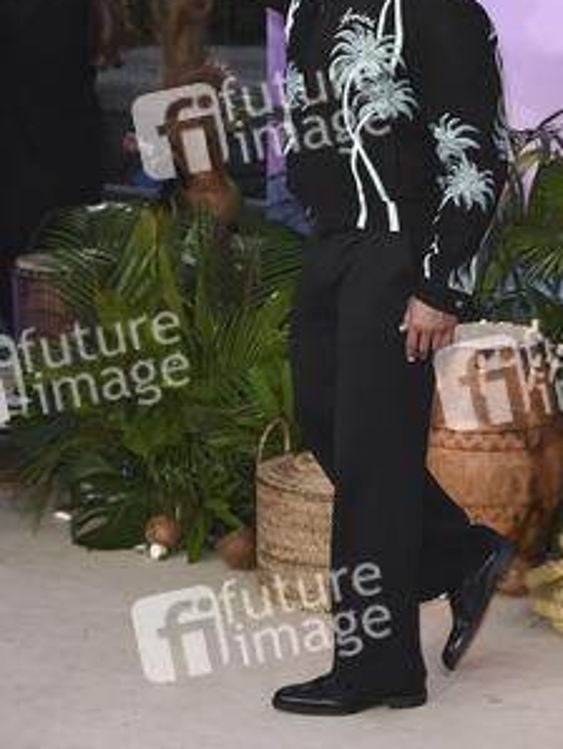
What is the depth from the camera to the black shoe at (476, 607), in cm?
522.0
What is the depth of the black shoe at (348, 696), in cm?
505.0
